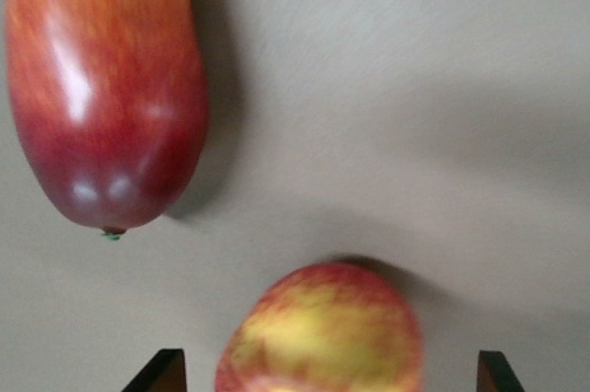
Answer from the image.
Q: how far left right up down to get on the mango at pixel (104, 59)
(in inches)
A: left: 2.8 inches, up: 4.1 inches
Q: how far do my fingers have to go to hit the apple at pixel (321, 377), each way
(in inches)
A: left: 0.1 inches, up: 0.3 inches, back: 0.6 inches
